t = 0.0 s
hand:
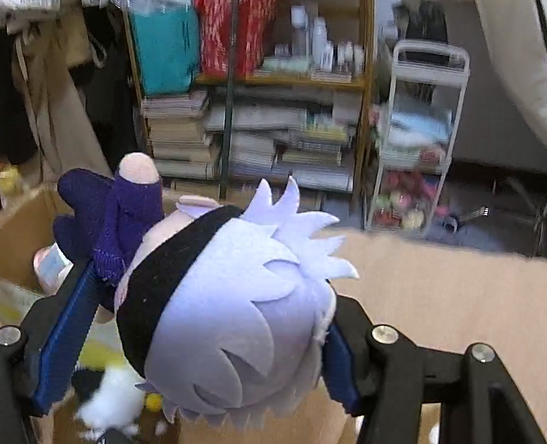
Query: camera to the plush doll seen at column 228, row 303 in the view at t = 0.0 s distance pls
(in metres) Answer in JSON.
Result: {"estimate_m": 0.085}
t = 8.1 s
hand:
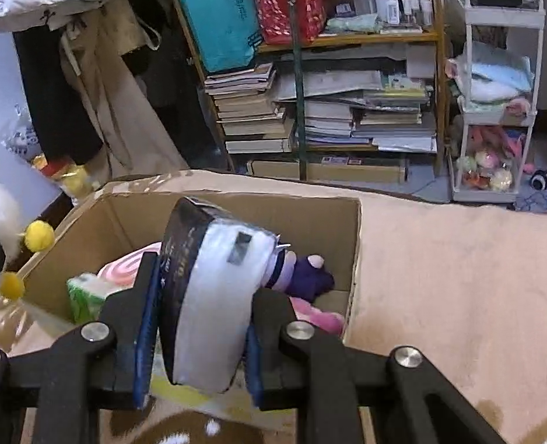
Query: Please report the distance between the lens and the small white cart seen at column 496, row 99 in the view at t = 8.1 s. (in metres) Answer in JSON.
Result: {"estimate_m": 0.665}
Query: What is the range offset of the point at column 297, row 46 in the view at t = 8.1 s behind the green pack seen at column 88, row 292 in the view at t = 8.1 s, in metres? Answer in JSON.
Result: {"estimate_m": 0.509}
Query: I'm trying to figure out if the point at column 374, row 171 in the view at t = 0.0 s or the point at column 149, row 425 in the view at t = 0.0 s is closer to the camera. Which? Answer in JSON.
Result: {"estimate": "point at column 149, row 425 in the view at t = 0.0 s"}
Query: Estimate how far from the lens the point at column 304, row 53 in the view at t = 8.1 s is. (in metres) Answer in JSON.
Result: {"estimate_m": 0.905}
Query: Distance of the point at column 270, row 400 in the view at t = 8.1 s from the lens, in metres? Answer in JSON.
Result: {"estimate_m": 0.076}
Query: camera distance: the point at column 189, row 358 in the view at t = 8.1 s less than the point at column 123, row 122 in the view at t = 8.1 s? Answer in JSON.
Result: {"estimate": true}
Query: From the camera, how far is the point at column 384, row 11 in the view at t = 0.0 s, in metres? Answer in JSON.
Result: {"estimate_m": 0.988}
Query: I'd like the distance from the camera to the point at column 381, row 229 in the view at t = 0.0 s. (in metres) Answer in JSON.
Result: {"estimate_m": 1.034}
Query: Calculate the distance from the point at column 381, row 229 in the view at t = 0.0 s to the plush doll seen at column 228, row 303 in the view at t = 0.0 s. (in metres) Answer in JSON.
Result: {"estimate_m": 1.005}
